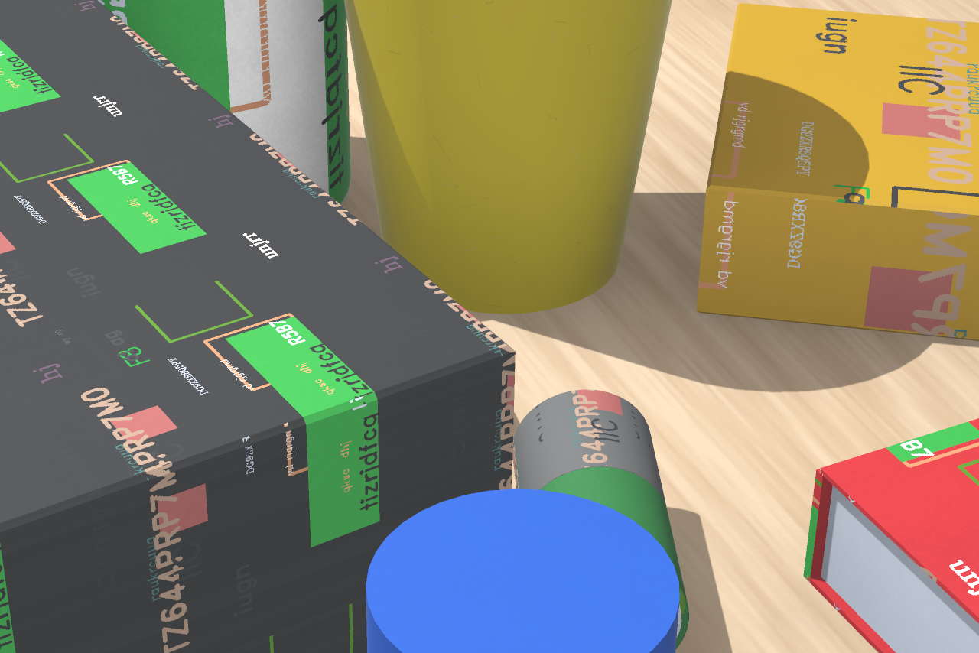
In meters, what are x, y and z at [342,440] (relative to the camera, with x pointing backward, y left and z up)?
(-0.286, 0.020, -0.015)

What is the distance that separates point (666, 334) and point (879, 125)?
0.222 ft

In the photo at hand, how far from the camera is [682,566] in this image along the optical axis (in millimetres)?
384

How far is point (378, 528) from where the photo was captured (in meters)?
0.30

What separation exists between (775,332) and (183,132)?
0.508ft

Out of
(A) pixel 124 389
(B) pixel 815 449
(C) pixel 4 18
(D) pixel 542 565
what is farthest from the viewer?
(B) pixel 815 449

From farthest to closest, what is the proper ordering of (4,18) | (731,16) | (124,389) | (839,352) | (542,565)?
(731,16) → (839,352) → (4,18) → (124,389) → (542,565)

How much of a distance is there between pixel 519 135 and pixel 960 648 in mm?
140

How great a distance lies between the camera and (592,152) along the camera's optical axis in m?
0.43

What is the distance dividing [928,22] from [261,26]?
16.9 centimetres

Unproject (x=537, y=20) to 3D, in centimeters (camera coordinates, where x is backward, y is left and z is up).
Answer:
(-40.9, -0.9, 5.9)

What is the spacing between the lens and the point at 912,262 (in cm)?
44.0

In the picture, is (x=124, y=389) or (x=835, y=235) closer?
(x=124, y=389)

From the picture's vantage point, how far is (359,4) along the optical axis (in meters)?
0.43

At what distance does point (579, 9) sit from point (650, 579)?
22.4 cm

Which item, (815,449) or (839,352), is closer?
(815,449)

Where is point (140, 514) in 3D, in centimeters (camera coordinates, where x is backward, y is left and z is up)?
(-27.2, 4.5, -2.4)

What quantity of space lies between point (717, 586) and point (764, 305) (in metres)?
0.09

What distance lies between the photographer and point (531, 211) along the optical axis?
1.437 ft

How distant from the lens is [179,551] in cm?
27.9

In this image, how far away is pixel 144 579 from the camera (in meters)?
0.28

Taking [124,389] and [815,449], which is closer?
[124,389]

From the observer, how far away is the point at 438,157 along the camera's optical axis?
1.420 ft
